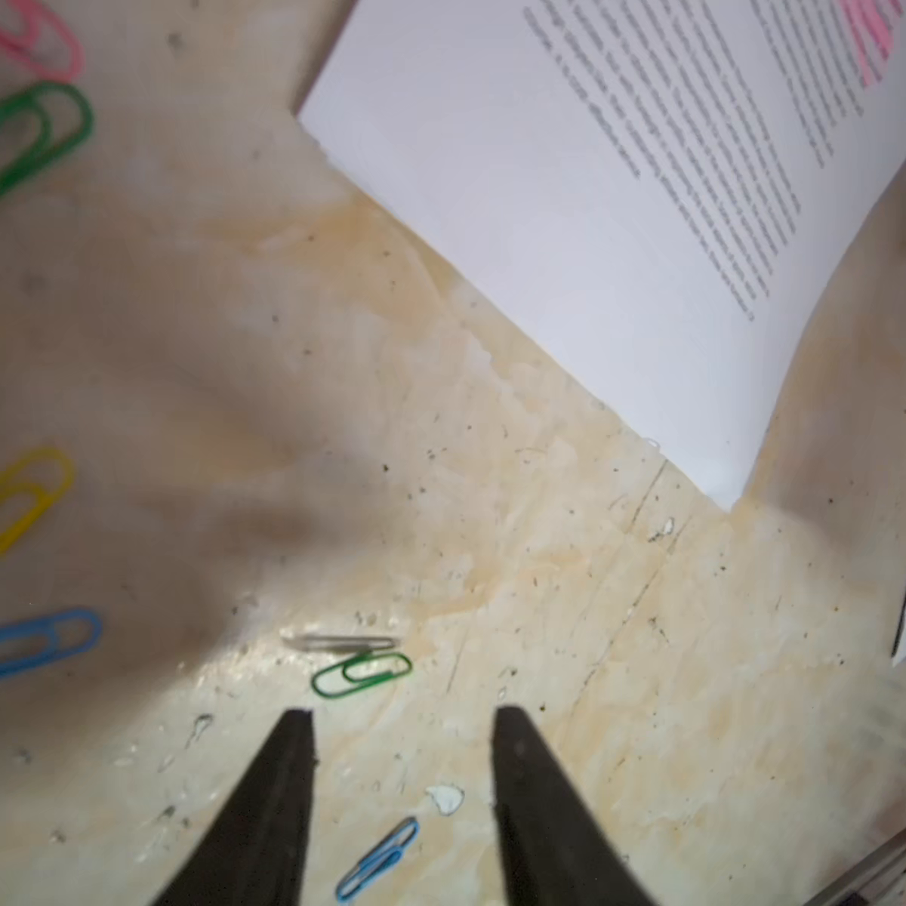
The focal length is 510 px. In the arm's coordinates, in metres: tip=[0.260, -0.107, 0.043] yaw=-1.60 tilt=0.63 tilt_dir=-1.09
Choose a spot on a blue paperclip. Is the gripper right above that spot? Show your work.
Blue paperclip: pixel (383, 852)
Where the gripper would land: (326, 649)
Gap right in the picture ≈ 0.017 m
Gap up in the picture ≈ -0.067 m
Picture right, in the arm's axes = (cos(yaw), sin(yaw)) = (cos(-1.60), sin(-1.60)) = (-0.029, -1.000)
Picture up, in the arm's axes = (-sin(yaw), cos(yaw)) = (1.000, -0.029)
Move = gap right × picture right + gap up × picture up = 0.017 × (-0.029, -1.000) + (-0.067) × (1.000, -0.029) = (-0.067, -0.015) m
Target = tip + move = (0.260, -0.107) + (-0.067, -0.015) = (0.193, -0.122) m
Distance to move = √((-0.067)² + (-0.015)²) = 0.069 m
Lined up (within 0.02 m)? 0.069 ≥ 0.02, so no
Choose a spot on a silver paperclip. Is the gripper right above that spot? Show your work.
Silver paperclip: pixel (339, 642)
Where the gripper would land: (326, 649)
Gap right in the picture ≈ 0.004 m
Gap up in the picture ≈ 0.000 m
Picture right, in the arm's axes = (cos(yaw), sin(yaw)) = (cos(-1.60), sin(-1.60)) = (-0.029, -1.000)
Picture up, in the arm's axes = (-sin(yaw), cos(yaw)) = (1.000, -0.029)
Move = gap right × picture right + gap up × picture up = 0.004 × (-0.029, -1.000) + 0.000 × (1.000, -0.029) = (0.000, -0.004) m
Target = tip + move = (0.260, -0.107) + (0.000, -0.004) = (0.260, -0.111) m
Distance to move = √(0.000² + (-0.004)²) = 0.004 m
Lined up (within 0.02 m)? 0.004 < 0.02, so yes
